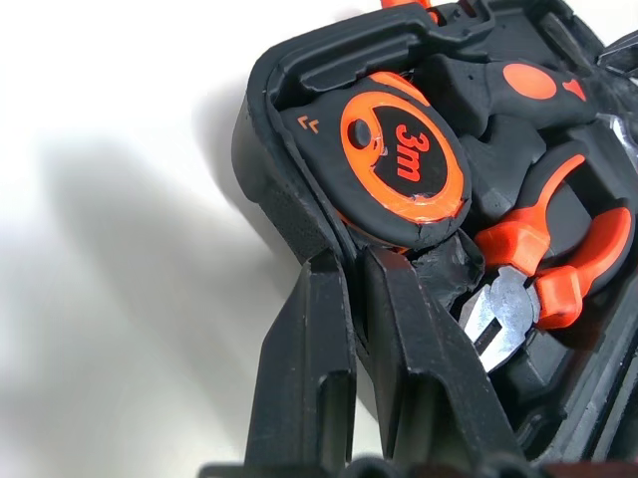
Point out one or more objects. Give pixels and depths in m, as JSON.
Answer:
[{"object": "tape measure", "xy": [404, 159], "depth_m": 0.112}]

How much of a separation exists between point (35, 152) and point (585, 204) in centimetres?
19.1

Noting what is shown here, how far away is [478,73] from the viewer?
14.3cm

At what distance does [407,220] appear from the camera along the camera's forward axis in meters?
0.106

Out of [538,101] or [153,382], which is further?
[538,101]

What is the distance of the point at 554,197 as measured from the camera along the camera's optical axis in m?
0.145

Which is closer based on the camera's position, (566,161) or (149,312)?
(149,312)

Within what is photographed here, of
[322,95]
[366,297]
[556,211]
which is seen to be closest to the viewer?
[366,297]

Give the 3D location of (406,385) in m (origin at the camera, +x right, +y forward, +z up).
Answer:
(0.013, 0.060, -0.023)

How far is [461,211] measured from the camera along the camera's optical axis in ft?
0.379

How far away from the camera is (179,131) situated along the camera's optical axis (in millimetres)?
127

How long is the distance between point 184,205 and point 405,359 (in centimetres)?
8.4

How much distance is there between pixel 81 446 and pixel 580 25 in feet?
0.831

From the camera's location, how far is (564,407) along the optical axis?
0.367ft

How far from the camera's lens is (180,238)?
115mm

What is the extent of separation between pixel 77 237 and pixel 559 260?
154mm

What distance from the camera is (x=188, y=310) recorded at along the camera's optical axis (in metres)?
0.109

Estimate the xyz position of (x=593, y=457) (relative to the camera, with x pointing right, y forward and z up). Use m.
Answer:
(0.078, 0.110, -0.062)
